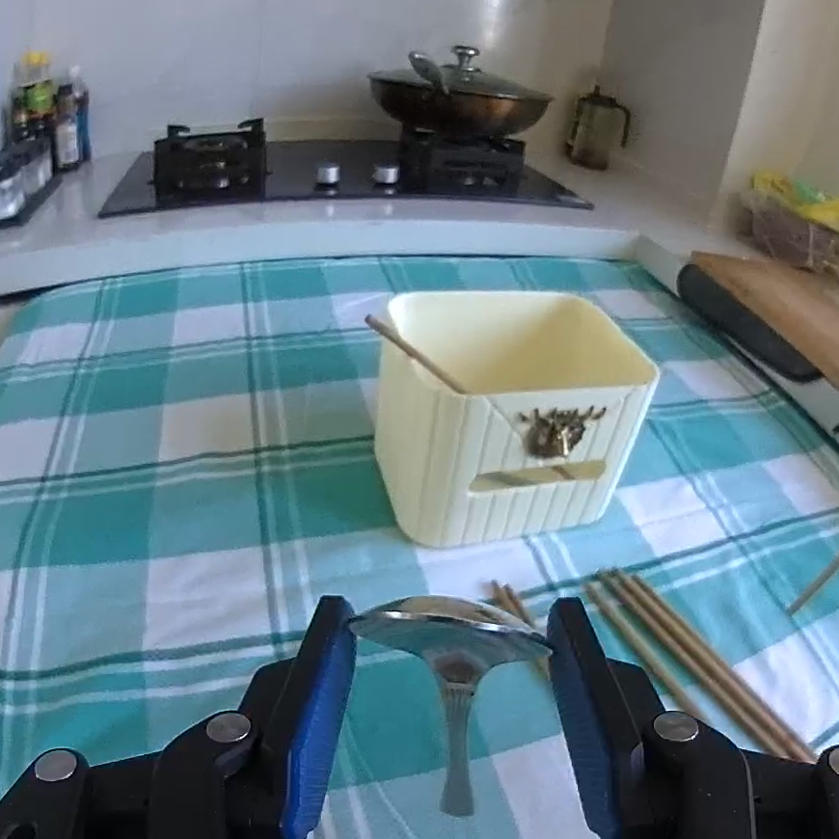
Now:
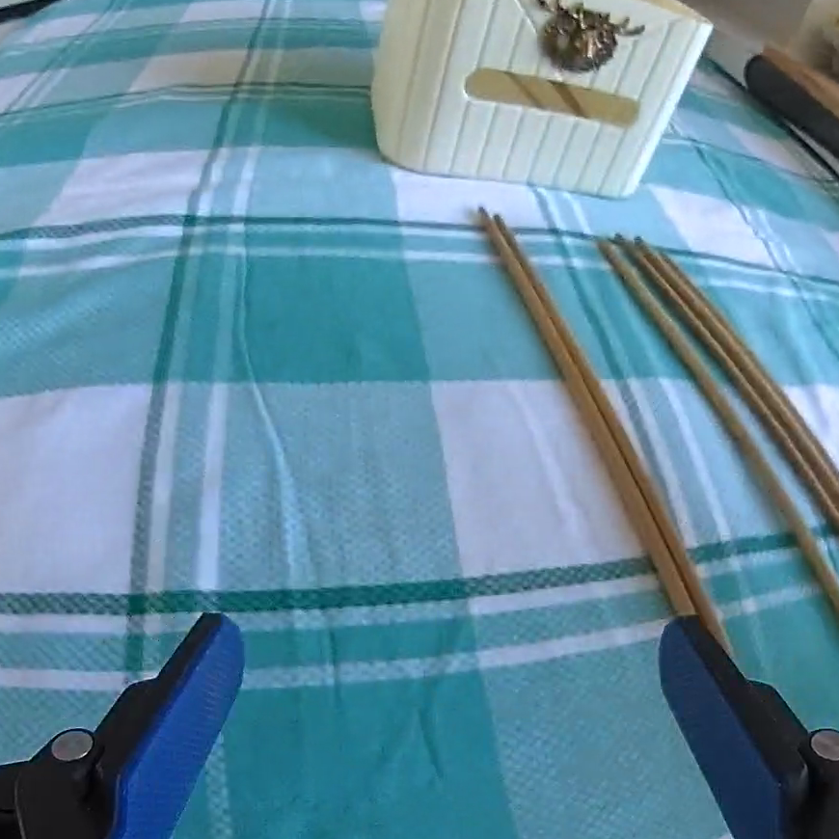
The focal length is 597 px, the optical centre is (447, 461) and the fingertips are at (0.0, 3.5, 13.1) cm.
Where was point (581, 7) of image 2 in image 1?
[555, 412]
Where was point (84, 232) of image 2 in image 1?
[191, 655]
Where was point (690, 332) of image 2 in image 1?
[663, 647]
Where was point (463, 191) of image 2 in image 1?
[475, 560]
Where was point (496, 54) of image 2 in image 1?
[491, 462]
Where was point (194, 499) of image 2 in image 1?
out of view
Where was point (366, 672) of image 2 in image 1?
out of view
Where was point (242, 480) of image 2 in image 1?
out of view
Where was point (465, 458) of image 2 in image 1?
[525, 805]
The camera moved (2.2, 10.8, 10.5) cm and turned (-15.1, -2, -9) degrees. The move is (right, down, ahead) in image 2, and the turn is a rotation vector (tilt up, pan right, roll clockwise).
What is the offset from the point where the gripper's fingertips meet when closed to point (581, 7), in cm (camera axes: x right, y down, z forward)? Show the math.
Same point in image 1: (555, 412)
Lens distortion: too large to triangulate
Estimated depth ≈ 21.4 cm
Right of the camera ≈ 6.3 cm
Down from the camera ≈ -21.3 cm
From the fingertips = (right, down, depth) - fingertips = (6.3, -21.3, 21.4) - (0.0, 3.5, 13.1) = (6.3, -24.8, 8.3) cm
Would closing now pinch that exact spot? no
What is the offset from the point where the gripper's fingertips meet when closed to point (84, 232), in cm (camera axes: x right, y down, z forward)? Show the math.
Same point in image 1: (191, 655)
Lens distortion: too large to triangulate
Estimated depth ≈ 22.3 cm
Right of the camera ≈ -16.7 cm
Down from the camera ≈ -10.5 cm
From the fingertips = (right, down, depth) - fingertips = (-16.7, -10.5, 22.3) - (0.0, 3.5, 13.1) = (-16.7, -14.0, 9.2) cm
Would closing now pinch that exact spot? no
